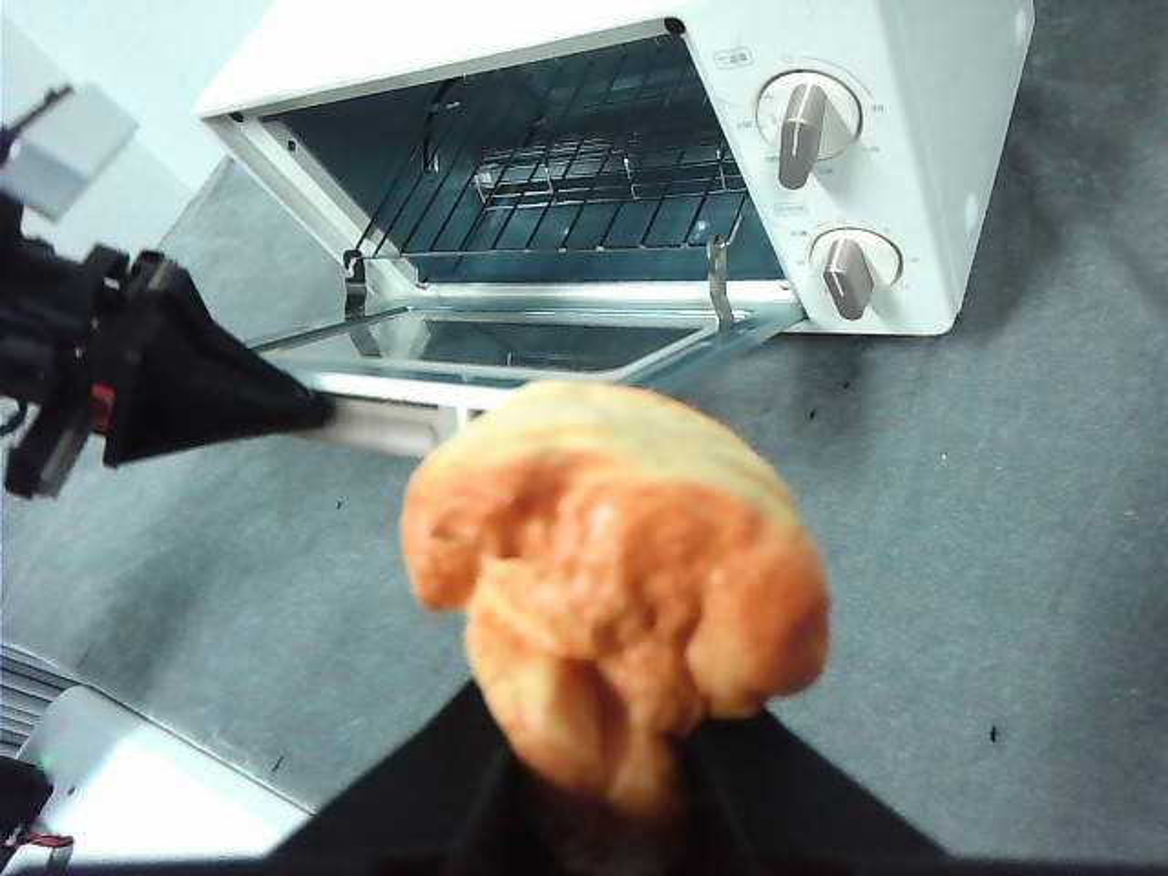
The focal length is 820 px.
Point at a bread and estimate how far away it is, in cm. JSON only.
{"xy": [626, 557], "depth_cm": 7.9}
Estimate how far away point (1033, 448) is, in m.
0.35
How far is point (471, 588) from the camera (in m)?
0.09
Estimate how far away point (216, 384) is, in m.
0.34
